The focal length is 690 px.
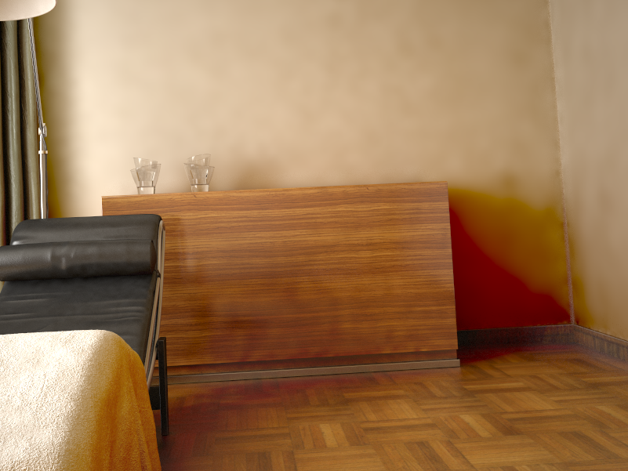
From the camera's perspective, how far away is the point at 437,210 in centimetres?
341

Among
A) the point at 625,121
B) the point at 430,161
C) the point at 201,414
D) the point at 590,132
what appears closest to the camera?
the point at 201,414

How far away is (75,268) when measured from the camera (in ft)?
8.20

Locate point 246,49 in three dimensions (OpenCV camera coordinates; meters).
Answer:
(-0.37, -1.02, 3.73)

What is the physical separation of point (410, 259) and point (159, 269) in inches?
50.7

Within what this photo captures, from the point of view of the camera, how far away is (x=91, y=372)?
148 cm

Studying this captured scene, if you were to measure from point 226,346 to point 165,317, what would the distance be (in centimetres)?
32

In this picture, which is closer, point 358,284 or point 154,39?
point 358,284

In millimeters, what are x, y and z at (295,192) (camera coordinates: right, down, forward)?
(-87, -209, 3340)

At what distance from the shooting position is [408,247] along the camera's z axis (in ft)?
11.2

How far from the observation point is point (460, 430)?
2493 millimetres

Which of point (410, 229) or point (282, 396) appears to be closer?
point (282, 396)

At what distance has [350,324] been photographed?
3.39 meters

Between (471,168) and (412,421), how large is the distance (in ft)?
5.64

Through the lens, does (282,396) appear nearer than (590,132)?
Yes

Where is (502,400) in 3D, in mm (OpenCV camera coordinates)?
(743, 643, 2853)

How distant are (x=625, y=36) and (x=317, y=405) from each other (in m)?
2.17

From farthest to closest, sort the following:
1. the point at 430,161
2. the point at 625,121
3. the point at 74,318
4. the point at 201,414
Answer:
1. the point at 430,161
2. the point at 625,121
3. the point at 201,414
4. the point at 74,318

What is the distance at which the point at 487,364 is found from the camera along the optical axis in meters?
3.48

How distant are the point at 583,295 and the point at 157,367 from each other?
2.26 meters

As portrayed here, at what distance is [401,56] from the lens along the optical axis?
3.82 m

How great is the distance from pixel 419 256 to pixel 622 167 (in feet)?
3.41

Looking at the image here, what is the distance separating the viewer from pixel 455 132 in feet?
12.7
